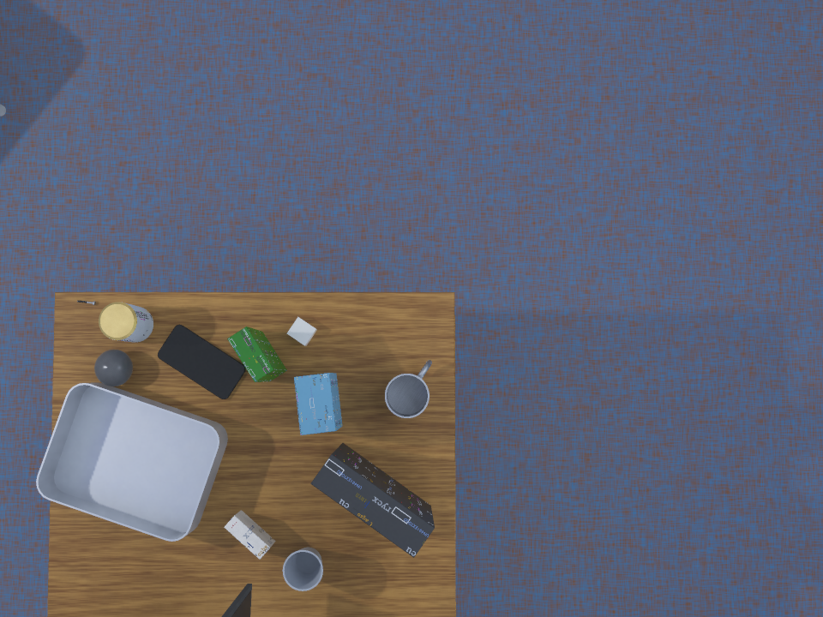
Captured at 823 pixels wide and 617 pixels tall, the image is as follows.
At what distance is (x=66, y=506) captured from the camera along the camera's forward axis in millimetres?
1758

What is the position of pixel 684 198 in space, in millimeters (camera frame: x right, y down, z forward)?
(693, -280, 2576)

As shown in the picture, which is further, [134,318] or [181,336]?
[181,336]

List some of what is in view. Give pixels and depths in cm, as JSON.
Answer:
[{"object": "box", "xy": [375, 499], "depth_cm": 156.9}, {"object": "ball", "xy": [113, 368], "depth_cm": 179.1}]

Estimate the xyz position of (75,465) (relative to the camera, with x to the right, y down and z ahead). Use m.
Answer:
(-0.609, 0.286, 1.841)

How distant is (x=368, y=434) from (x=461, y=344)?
0.742m

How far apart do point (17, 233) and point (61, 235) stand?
0.111 metres

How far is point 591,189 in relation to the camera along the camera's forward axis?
2576 millimetres

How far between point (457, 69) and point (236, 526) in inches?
53.55

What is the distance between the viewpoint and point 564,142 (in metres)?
2.584

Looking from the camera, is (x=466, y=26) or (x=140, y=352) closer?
(x=140, y=352)

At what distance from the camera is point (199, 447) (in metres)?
1.844

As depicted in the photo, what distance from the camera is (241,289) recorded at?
255.7cm

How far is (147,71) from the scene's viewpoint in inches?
102.12

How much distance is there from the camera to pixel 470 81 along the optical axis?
2.594 metres

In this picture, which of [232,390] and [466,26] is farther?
[466,26]

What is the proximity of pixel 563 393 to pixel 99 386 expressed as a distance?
3.933 ft

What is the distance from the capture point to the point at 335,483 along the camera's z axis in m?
1.570
